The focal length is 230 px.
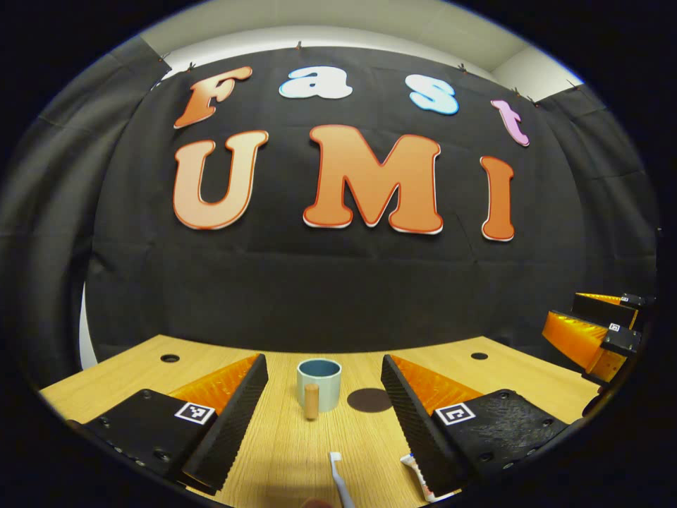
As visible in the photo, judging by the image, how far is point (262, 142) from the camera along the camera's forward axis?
53.1cm

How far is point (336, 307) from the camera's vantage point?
1.950 feet

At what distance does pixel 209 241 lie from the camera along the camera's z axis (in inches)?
21.38

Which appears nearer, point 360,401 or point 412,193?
point 360,401

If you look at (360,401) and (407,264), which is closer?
(360,401)

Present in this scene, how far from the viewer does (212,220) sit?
539 millimetres

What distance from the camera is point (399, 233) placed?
1.934ft

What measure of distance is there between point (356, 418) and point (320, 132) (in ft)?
2.509

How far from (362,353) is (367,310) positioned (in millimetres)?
152

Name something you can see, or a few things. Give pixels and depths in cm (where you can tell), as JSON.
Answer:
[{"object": "coaster", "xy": [369, 400], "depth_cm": 36.6}, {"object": "toothbrush", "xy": [339, 482]}, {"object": "toothpaste", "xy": [412, 463]}, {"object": "short wooden peg", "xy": [312, 403], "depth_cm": 28.3}]

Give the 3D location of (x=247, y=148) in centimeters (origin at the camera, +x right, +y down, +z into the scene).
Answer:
(-24.5, -33.7, 52.9)

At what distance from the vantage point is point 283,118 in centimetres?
53.0

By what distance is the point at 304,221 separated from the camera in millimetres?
563

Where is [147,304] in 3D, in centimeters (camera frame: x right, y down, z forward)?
(-63.4, 18.8, 53.5)

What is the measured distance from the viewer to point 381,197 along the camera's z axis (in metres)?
0.572

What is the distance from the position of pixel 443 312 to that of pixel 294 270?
18.65 inches

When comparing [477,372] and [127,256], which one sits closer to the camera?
[477,372]

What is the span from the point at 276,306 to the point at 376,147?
0.571m
